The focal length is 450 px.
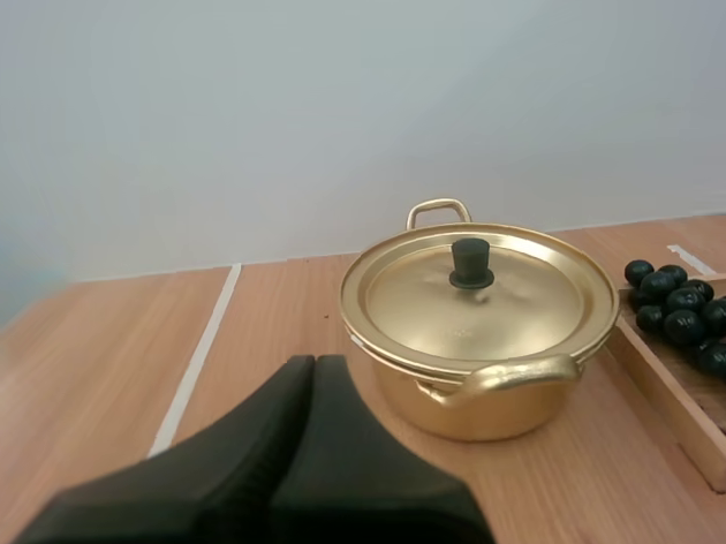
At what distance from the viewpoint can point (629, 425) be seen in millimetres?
268

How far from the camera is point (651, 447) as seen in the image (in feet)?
0.832

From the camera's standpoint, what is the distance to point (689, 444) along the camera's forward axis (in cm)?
24.4

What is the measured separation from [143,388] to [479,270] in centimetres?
26.7

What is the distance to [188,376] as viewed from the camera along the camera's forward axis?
0.354 meters

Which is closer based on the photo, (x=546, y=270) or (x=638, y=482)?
(x=638, y=482)

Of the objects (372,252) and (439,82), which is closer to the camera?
(372,252)

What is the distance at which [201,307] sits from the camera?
0.441 m

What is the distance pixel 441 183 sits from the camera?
468 mm

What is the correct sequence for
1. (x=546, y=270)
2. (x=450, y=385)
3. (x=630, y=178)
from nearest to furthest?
1. (x=450, y=385)
2. (x=546, y=270)
3. (x=630, y=178)

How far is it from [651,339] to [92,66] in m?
0.514

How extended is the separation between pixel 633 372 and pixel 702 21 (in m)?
0.332

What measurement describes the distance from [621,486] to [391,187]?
32.8 cm

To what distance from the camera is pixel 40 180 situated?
0.456 m

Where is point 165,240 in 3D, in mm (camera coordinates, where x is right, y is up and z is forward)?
(-218, 35, 496)

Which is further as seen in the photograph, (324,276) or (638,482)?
(324,276)

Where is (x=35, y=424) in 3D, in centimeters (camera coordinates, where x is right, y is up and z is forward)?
(-23.7, -11.1, 32.5)

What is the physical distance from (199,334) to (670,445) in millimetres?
356

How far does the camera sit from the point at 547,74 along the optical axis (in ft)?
1.357

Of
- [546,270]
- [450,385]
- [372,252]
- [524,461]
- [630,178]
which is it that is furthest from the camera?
[630,178]

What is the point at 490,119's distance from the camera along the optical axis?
0.434 meters

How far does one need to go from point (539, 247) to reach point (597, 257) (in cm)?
15.7

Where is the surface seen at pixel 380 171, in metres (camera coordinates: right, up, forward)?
(0.018, 0.103, 0.459)
